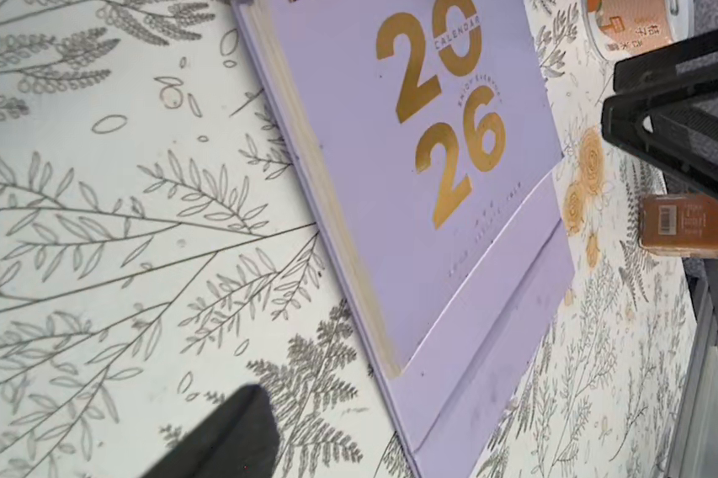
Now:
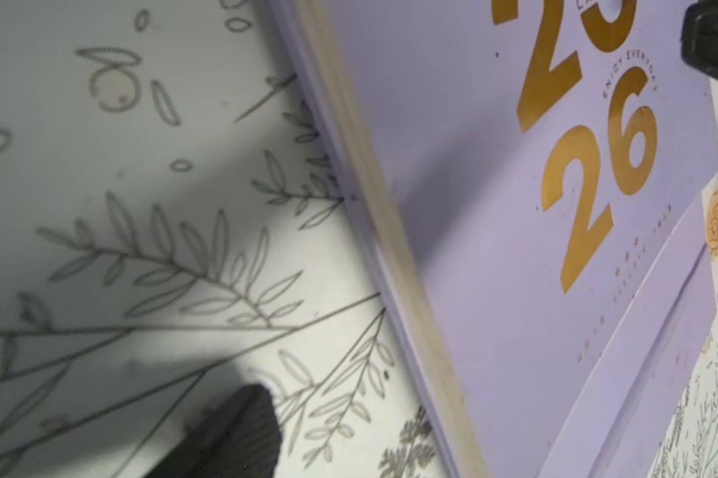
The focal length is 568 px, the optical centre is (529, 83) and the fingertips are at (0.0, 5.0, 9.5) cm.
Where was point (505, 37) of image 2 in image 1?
[385, 66]
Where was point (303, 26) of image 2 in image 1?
[270, 66]
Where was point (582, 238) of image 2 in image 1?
[447, 195]
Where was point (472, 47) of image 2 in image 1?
[365, 73]
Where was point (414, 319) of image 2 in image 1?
[338, 241]
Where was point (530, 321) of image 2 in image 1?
[411, 244]
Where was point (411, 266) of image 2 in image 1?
[336, 208]
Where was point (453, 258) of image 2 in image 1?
[358, 197]
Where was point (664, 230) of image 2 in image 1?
[516, 199]
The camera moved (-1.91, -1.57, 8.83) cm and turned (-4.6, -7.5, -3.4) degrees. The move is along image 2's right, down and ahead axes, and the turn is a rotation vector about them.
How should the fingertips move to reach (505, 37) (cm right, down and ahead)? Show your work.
Match in image 1: (385, 66)
Lens distortion: small
With the camera's turn undone = (385, 66) rotated by (4.6, 7.5, 3.4) degrees = (464, 15)
Shift in x = 464 - 505 = -41 px
Pixels from centre = 464 - 529 = -65 px
Depth = (focal length × move right - pixels from centre × move ahead) / shift = (568 × (-1.91) - (-65) × 8.83) / (-41) = (-1084.88 - (-573.95)) / (-41) = -510.93 / (-41) = 12.5 cm
Right of the camera = (x - centre x) × depth / focal length = (505 - 529) × 12.5 / 568 = -0.5 cm
Down from the camera = (y - centre y) × depth / focal length = (37 - 83) × 12.5 / 568 = -1.0 cm
From the fingertips = (right, down, depth) - fingertips = (-0.5, -1.0, 12.5) - (0.0, 5.0, 9.5) = (-0.5, -6.0, 3.0) cm
Between the fingers? no
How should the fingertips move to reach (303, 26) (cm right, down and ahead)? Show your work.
Match in image 1: (270, 66)
Lens distortion: small
With the camera's turn undone = (270, 66) rotated by (4.6, 7.5, 3.4) degrees = (357, 9)
Shift in x = 357 - 303 = 54 px
Pixels from centre = 357 - 529 = -172 px
Depth = (focal length × move right - pixels from centre × move ahead) / shift = (568 × (-1.91) - (-172) × 8.83) / 54 = (-1084.88 - (-1518.76)) / 54 = 433.88 / 54 = 8.0 cm
Right of the camera = (x - centre x) × depth / focal length = (303 - 529) × 8.0 / 568 = -3.2 cm
Down from the camera = (y - centre y) × depth / focal length = (26 - 83) × 8.0 / 568 = -0.8 cm
From the fingertips = (right, down, depth) - fingertips = (-3.2, -0.8, 8.0) - (0.0, 5.0, 9.5) = (-3.2, -5.8, -1.5) cm
Between the fingers? no
